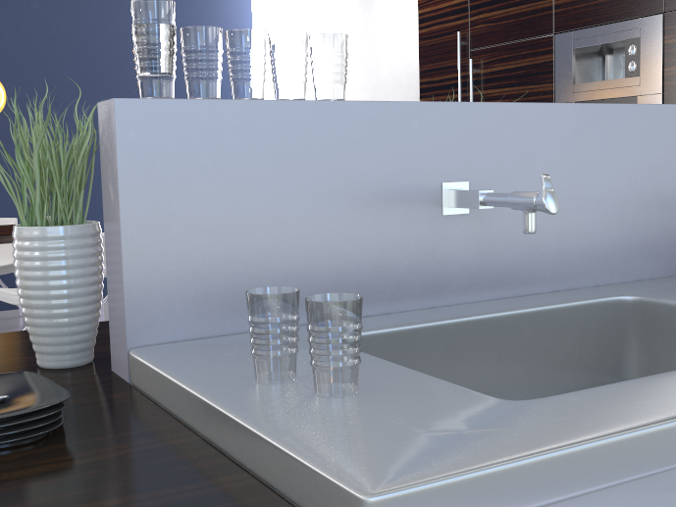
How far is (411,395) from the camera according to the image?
1054 millimetres

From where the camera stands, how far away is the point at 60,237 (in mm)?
1440

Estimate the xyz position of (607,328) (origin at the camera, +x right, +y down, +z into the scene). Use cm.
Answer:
(54, 15, 175)

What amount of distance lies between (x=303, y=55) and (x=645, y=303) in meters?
0.84

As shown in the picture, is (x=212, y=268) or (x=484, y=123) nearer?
(x=212, y=268)

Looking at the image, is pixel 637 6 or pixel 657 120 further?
pixel 637 6

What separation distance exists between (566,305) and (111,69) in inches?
262

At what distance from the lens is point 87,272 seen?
4.83 ft

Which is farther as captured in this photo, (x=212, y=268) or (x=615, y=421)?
(x=212, y=268)

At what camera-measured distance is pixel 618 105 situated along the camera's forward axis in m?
1.86

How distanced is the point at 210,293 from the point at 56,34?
21.7ft

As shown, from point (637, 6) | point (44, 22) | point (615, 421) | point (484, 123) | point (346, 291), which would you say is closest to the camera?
point (615, 421)

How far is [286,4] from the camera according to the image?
8246 mm

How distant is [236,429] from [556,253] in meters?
1.02

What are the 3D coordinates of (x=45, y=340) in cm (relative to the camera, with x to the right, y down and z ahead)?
(-49, 15, 147)

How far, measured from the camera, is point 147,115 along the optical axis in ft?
4.47

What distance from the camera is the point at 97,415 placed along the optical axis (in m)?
1.21

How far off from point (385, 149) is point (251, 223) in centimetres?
29

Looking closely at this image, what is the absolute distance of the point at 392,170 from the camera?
62.8 inches

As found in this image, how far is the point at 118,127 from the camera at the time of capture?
4.40 ft

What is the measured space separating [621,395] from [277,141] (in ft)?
2.37

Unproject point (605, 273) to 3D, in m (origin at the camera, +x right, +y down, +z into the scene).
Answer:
(0.58, 0.04, 1.89)

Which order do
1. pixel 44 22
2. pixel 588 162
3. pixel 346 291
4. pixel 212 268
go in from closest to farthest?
pixel 212 268
pixel 346 291
pixel 588 162
pixel 44 22
